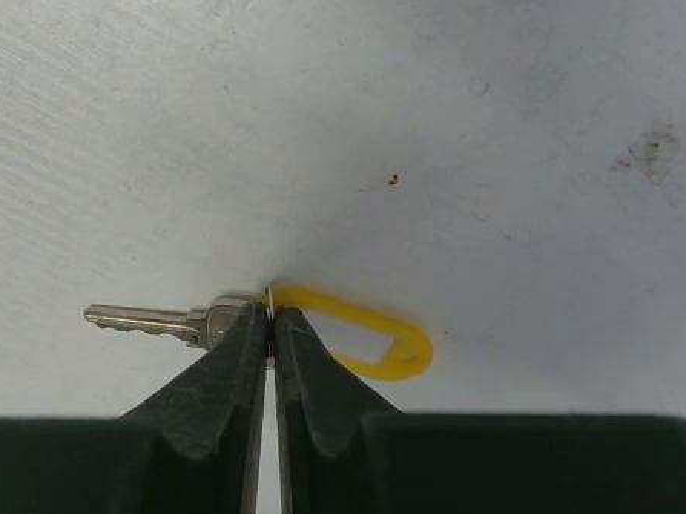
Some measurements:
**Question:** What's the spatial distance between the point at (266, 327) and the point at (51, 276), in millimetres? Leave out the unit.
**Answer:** 58

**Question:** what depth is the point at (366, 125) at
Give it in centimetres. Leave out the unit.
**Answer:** 12.2

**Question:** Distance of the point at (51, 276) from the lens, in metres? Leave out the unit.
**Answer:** 0.147

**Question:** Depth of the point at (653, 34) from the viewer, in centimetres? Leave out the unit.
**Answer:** 11.1

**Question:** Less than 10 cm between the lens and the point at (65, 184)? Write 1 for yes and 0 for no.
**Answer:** 0

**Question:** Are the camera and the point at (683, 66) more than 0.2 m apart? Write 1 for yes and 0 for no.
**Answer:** 0

